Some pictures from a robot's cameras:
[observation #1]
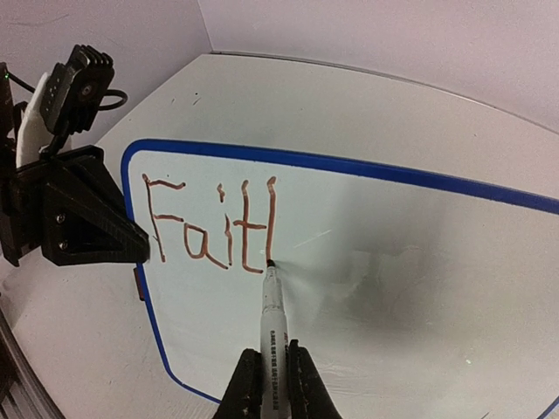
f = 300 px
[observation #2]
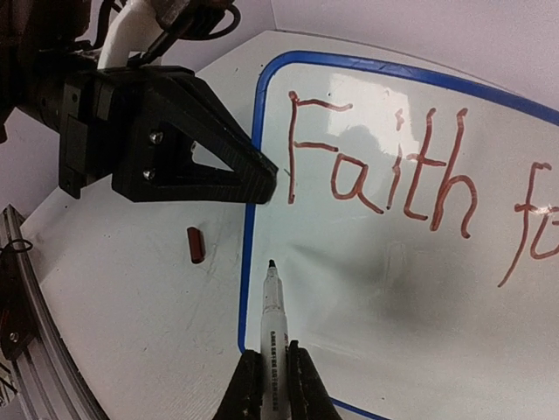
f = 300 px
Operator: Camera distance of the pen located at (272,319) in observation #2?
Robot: Its depth is about 4.1 in.
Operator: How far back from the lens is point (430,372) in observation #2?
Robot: It's about 5.4 in away.
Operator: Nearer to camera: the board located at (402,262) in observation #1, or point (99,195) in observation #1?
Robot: The board located at (402,262) in observation #1 is closest.
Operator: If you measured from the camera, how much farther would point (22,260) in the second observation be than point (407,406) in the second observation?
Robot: It's 7.6 in deeper.
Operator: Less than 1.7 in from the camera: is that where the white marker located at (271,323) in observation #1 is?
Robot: No.
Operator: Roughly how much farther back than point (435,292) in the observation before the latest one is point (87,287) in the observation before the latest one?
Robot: Looks like 8.6 in.
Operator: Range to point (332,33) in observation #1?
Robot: I'd say 20.8 in.
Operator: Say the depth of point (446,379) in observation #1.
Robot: It's 5.1 in away.
